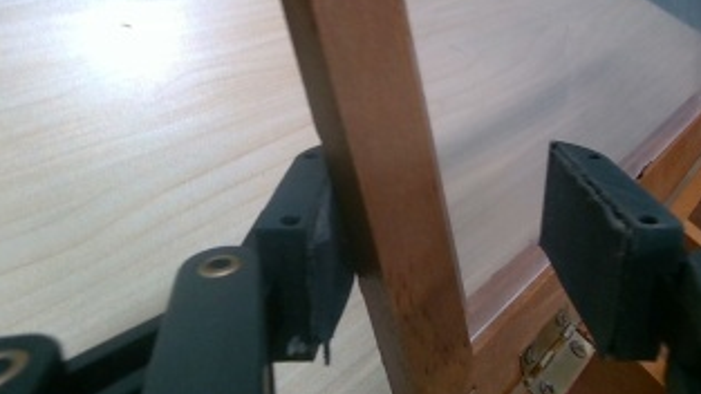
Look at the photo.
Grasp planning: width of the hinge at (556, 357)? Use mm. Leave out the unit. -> 13
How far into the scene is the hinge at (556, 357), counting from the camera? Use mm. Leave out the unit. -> 111
